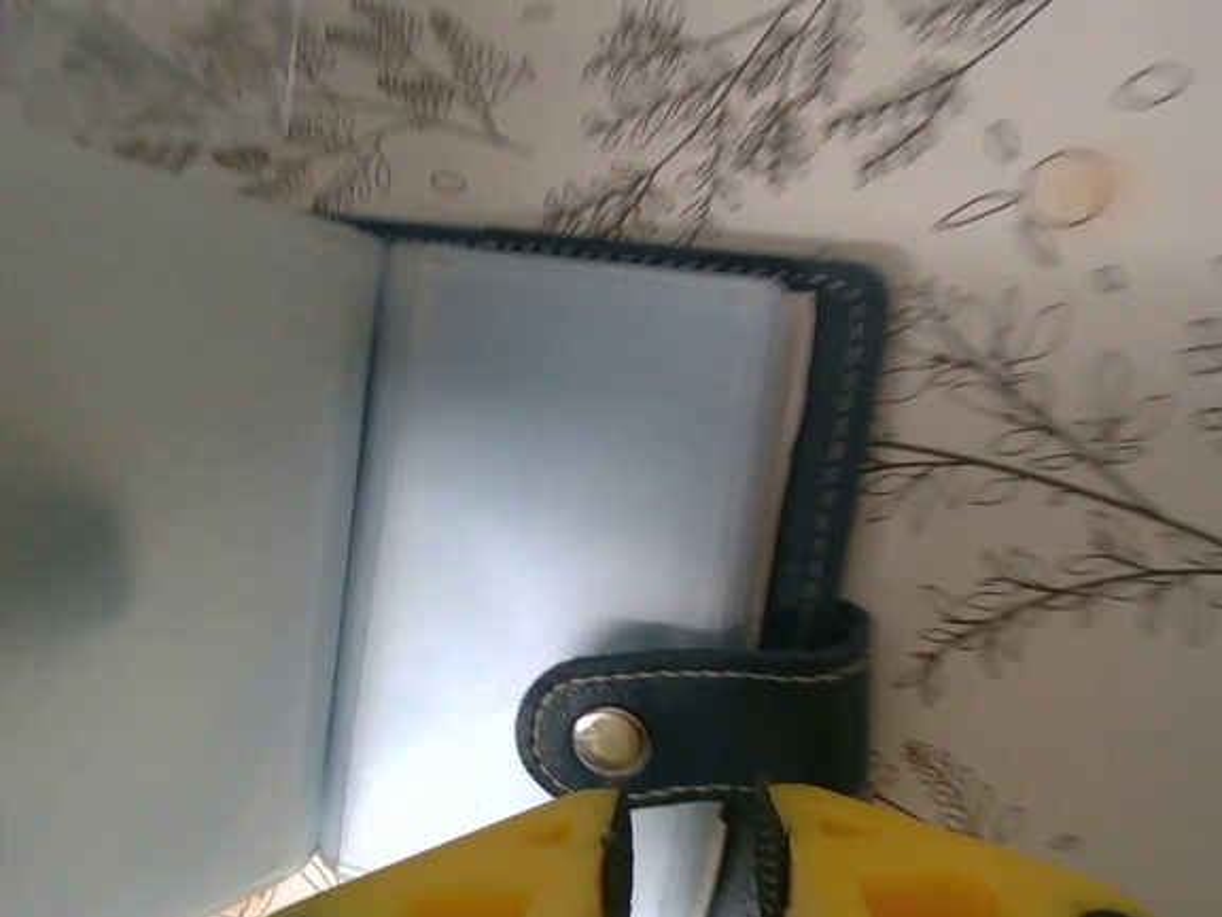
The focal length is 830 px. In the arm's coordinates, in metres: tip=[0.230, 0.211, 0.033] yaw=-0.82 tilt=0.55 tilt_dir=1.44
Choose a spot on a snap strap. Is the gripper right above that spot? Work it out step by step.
Snap strap: at (699, 720)
Where the gripper would land: (722, 795)
Offset right in the image ≈ -0.002 m
Offset up in the image ≈ 0.010 m
Image right, in the arm's axes = (cos(yaw), sin(yaw)) = (cos(-0.82), sin(-0.82)) = (0.682, -0.731)
Image up, in the arm's axes = (-sin(yaw), cos(yaw)) = (0.731, 0.682)
Move = offset right × image right + offset up × image up = -0.002 × (0.682, -0.731) + 0.010 × (0.731, 0.682) = (0.006, 0.008) m
Goal = tip + move = (0.230, 0.211) + (0.006, 0.008) = (0.236, 0.219) m
Distance to move = √(0.006² + 0.008²) = 0.010 m
Lined up (within 0.02 m)? 0.010 < 0.02, so yes
